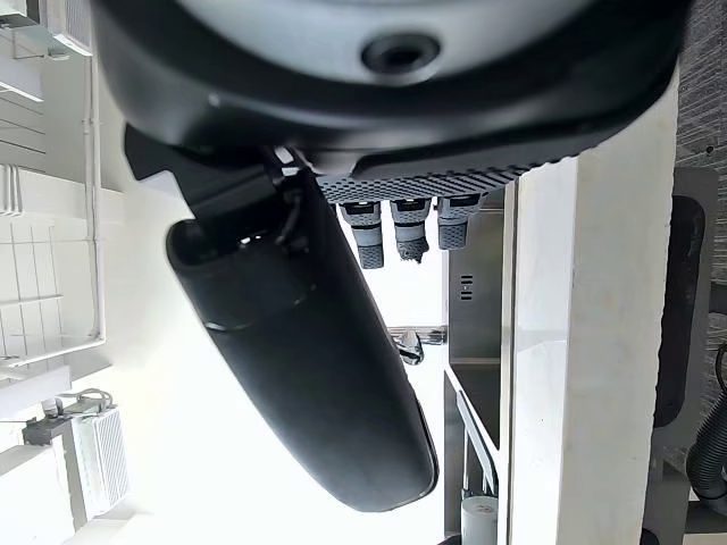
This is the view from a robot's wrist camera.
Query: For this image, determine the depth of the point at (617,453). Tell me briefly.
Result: 23.7 cm.
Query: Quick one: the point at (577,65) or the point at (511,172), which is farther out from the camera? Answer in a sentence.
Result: It's the point at (511,172).
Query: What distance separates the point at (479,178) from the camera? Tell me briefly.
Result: Roughly 8.2 cm from the viewpoint.
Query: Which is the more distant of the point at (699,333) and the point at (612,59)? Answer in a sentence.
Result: The point at (699,333) is further.
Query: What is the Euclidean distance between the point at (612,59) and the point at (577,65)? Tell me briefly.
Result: approx 0.5 cm
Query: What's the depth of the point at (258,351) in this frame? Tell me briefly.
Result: Close to 6.6 cm.
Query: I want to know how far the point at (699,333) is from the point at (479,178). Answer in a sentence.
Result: I get 38.2 cm.
